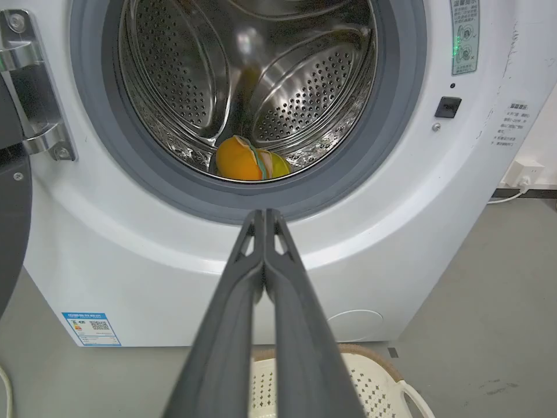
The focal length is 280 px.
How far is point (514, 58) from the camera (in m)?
0.252
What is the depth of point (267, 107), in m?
0.644
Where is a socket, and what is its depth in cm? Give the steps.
Pixel: (525, 167)
Endpoints: (516, 186), (530, 159)
Apparent size = √((530 − 516)² + (186 − 159)²) = 30 px
Actual size ≈ 10.2 cm
Depth = focal length × actual size / apparent size = 280 × 10.2 / 30 = 95.2 cm
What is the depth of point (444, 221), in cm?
36.7
